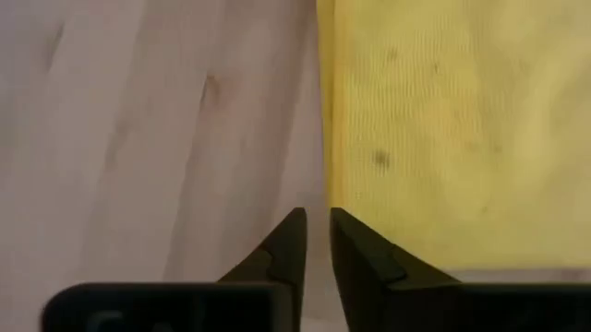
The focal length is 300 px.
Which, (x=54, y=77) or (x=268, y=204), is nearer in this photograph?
(x=268, y=204)

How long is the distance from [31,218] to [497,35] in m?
0.25

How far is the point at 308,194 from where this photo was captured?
14.2 cm

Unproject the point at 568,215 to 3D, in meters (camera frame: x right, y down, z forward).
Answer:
(0.119, 0.021, 0.129)

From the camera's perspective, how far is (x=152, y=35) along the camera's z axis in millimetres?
163

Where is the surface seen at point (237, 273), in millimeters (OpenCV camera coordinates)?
(-12, 22, 62)

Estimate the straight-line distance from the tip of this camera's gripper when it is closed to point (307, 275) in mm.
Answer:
39

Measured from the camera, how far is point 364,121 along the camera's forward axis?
0.14 m

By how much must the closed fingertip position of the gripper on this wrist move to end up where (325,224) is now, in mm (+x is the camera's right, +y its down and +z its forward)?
(4, 8, 28)

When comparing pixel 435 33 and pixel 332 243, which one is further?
pixel 435 33

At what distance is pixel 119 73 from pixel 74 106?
0.098 feet

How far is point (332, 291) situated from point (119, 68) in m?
0.16

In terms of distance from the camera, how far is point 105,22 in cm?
16.7

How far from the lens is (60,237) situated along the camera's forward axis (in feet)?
0.49

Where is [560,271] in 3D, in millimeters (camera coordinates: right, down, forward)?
(114, 45, 127)

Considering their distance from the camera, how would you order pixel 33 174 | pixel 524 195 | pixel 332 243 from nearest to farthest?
1. pixel 332 243
2. pixel 524 195
3. pixel 33 174

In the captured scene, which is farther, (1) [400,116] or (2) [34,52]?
(2) [34,52]

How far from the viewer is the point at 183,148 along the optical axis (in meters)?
0.15

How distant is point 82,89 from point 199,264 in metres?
0.11

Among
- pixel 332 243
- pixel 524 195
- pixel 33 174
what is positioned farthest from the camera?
pixel 33 174

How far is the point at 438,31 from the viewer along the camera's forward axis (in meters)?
0.15

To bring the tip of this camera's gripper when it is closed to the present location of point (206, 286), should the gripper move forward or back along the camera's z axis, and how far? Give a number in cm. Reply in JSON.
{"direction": "back", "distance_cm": 7.3}

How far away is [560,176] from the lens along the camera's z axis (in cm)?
13.2

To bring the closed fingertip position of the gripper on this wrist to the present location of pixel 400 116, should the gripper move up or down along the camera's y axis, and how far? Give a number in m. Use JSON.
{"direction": "up", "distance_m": 0.042}

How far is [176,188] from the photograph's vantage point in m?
0.15

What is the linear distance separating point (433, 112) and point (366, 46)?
0.05 meters

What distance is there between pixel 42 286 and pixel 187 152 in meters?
0.10
